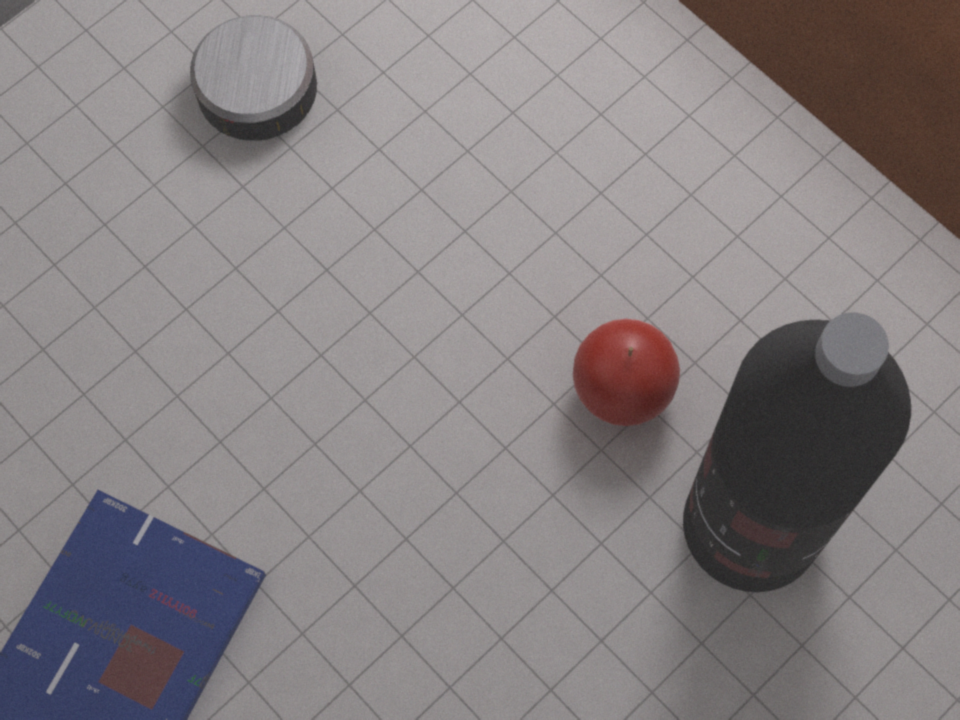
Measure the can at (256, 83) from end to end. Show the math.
Real span ≈ 8.9 cm
Endpoints: (234, 18), (274, 137)
Span in pixels = sqrt((274 - 234)^2 + (137 - 18)^2) = 126 px
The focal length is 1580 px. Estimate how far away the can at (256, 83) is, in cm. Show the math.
Depth = focal length * real span / span in pixels = 1580 * 8.9 / 126 = 111.6 cm
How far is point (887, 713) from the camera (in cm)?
95.5
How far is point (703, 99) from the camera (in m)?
1.109
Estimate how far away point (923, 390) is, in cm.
102.9
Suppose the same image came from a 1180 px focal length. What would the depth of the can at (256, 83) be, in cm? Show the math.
Depth = focal length * real span / span in pixels = 1180 * 8.9 / 126 = 83.3 cm
